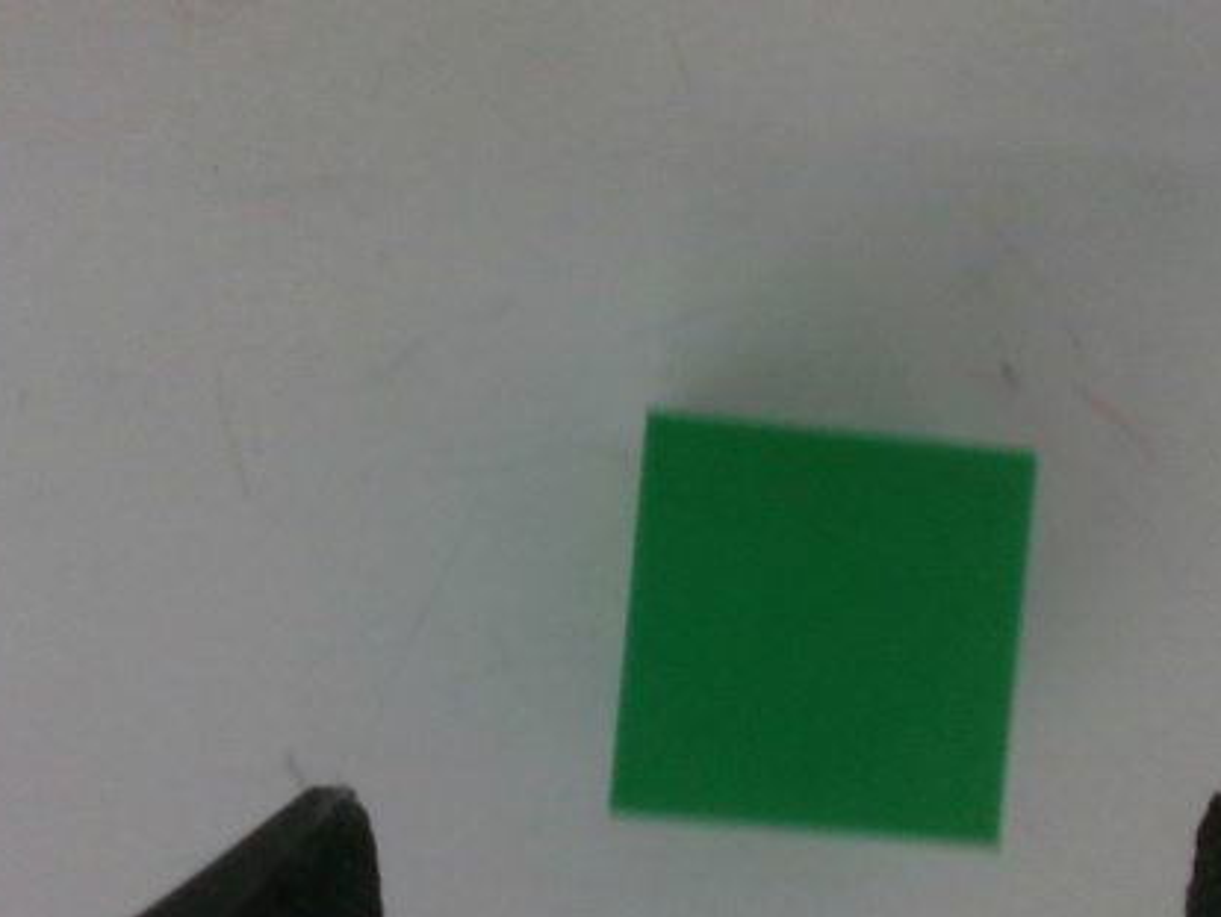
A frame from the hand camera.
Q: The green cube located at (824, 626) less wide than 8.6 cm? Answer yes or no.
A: yes
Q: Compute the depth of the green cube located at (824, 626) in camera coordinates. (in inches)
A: approximately 6.6 in
